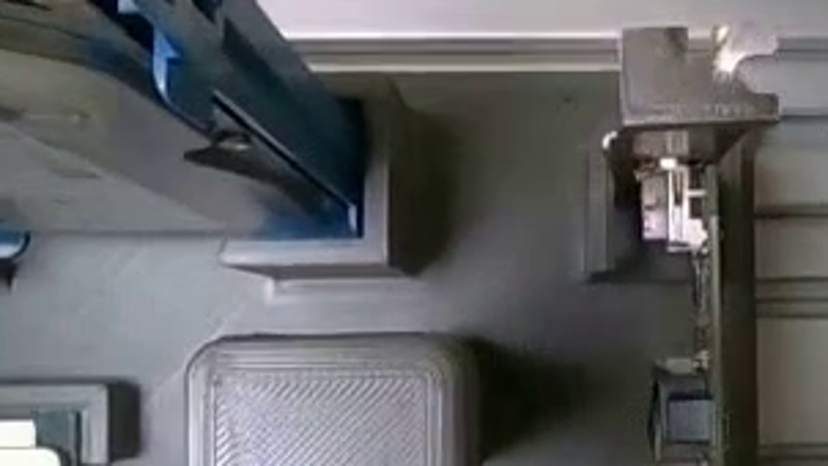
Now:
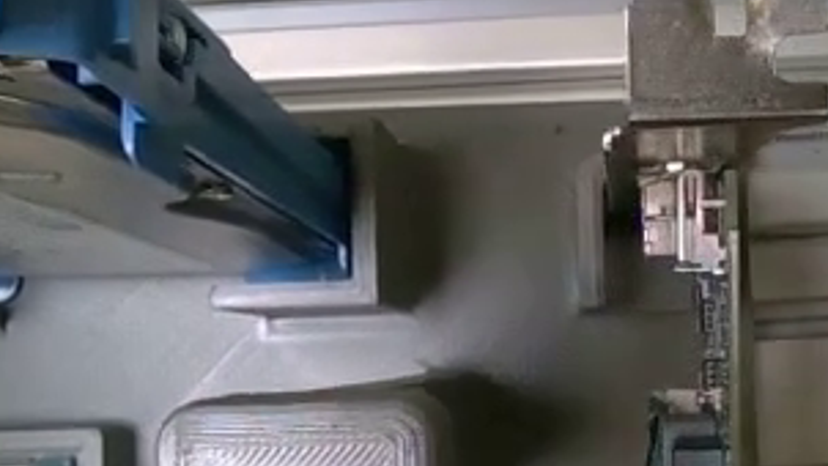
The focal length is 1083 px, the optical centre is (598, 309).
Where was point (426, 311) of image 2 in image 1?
[433, 276]
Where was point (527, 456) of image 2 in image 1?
[530, 425]
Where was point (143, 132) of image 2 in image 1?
[176, 69]
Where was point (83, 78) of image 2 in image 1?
[123, 6]
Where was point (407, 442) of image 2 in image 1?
[435, 379]
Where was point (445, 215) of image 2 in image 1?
[456, 182]
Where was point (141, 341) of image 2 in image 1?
[148, 296]
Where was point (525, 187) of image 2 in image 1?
[537, 157]
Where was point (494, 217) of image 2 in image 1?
[506, 186]
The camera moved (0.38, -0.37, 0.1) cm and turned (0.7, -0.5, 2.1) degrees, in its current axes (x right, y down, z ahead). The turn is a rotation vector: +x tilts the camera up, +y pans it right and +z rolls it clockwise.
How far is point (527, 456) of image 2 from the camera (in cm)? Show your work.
Match in image 1: (530, 425)
Lens distortion: small
With the camera's turn undone = (530, 425) rotated by (-0.7, 0.5, -2.1) degrees = (544, 441)
Parallax in x = 544 − 527 = 17 px
Pixels from centre = 544 − 598 = -54 px
Depth = (focal length × move right − pixels from centre × move ahead) / parallax = (1083 × 0.38 − (-54) × 0.1) / 17 = (411.54 − (-5.4)) / 17 = 416.94 / 17 = 24.5 cm
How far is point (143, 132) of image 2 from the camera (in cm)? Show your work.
Match in image 1: (176, 69)
Lens distortion: small
With the camera's turn undone = (176, 69) rotated by (-0.7, 0.5, -2.1) degrees = (180, 99)
Parallax in x = 180 − 143 = 37 px
Pixels from centre = 180 − 598 = -418 px
Depth = (focal length × move right − pixels from centre × move ahead) / parallax = (1083 × 0.38 − (-418) × 0.1) / 37 = (411.54 − (-41.8)) / 37 = 453.34 / 37 = 12.3 cm
